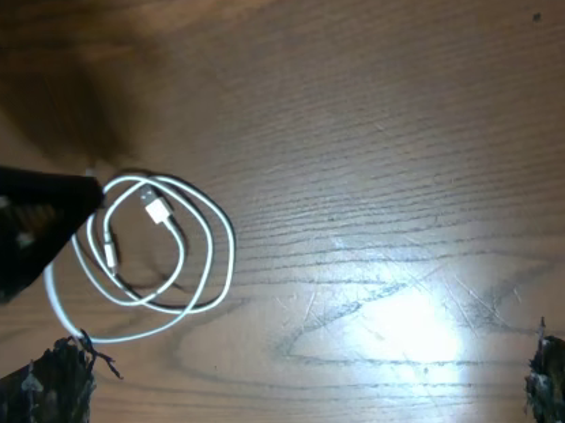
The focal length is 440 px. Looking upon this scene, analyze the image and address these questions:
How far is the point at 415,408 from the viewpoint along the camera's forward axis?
307mm

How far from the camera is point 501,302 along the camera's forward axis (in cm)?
26.5

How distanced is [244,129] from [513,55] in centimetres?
15.2

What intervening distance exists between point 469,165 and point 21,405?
0.764 feet

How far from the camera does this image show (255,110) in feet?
0.871

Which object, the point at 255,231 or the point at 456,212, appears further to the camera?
the point at 255,231

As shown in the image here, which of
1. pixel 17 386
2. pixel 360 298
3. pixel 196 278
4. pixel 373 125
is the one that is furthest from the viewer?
pixel 196 278

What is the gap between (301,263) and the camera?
0.292 m

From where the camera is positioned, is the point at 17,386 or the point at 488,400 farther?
the point at 488,400

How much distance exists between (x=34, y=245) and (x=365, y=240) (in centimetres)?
18.0

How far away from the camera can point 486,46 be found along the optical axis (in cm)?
22.3

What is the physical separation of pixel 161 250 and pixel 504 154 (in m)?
0.230

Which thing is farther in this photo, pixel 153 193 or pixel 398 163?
pixel 153 193

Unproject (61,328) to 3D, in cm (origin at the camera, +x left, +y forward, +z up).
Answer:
(18.3, 36.9, -9.7)

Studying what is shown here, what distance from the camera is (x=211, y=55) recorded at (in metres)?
0.261

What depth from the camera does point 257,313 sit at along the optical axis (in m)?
0.314

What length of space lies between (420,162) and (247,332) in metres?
0.172

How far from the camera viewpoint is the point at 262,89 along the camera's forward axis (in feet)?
0.853

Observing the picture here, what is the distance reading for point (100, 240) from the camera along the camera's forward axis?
32.8 centimetres

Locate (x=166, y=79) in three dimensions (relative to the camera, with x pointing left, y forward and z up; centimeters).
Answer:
(7.0, 27.3, 8.0)

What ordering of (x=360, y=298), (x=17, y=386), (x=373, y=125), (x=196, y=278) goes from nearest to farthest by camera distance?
(x=17, y=386)
(x=373, y=125)
(x=360, y=298)
(x=196, y=278)

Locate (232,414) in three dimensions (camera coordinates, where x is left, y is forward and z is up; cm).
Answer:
(4.0, 35.4, -16.4)

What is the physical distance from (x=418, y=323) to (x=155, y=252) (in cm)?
18.8
